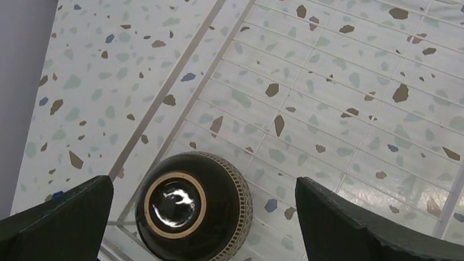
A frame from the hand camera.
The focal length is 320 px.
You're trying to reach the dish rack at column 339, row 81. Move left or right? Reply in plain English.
From what I can see, right.

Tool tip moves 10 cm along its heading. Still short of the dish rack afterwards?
Yep.

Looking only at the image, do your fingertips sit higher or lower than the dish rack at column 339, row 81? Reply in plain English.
In the image, the fingertips appear lower than the dish rack at column 339, row 81.

